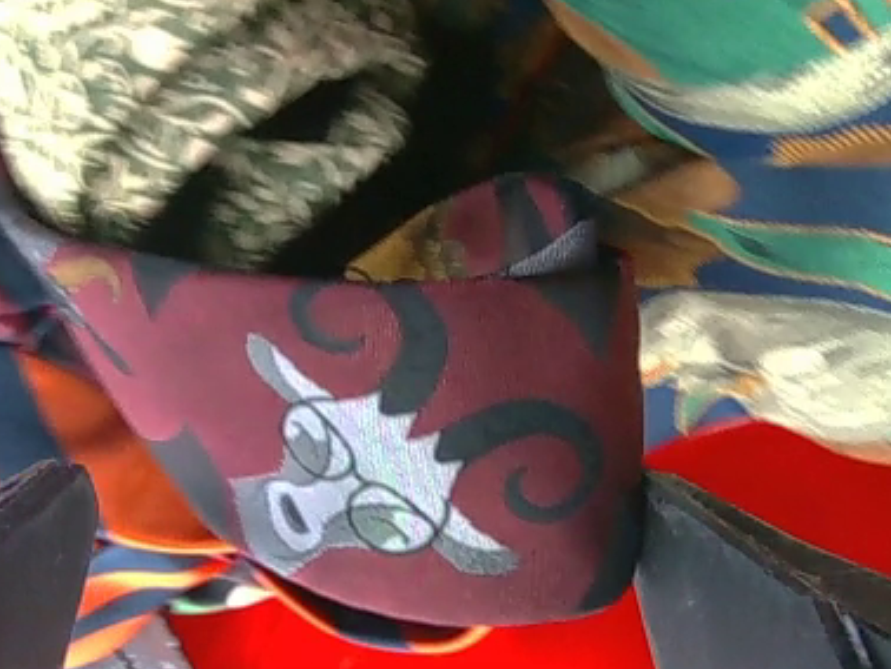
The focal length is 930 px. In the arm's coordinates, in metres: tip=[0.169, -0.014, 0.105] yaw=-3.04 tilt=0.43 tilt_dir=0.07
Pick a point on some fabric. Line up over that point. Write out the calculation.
Fabric: at (180, 17)
Where the gripper would land: (358, 478)
Gap right in the picture ≈ -0.033 m
Gap up in the picture ≈ 0.064 m
Picture right, in the arm's axes = (cos(yaw), sin(yaw)) = (cos(-3.04), sin(-3.04)) = (-0.995, -0.101)
Picture up, in the arm's axes = (-sin(yaw), cos(yaw)) = (0.101, -0.995)
Move = gap right * picture right + gap up * picture up = -0.033 * (-0.995, -0.101) + 0.064 * (0.101, -0.995) = (0.039, -0.060) m
Target = tip + move = (0.169, -0.014) + (0.039, -0.060) = (0.208, -0.074) m
Distance to move = sqrt(0.039^2 + (-0.060)^2) = 0.072 m
Already lined up (within 0.02 m)? 0.072 >= 0.02, so no
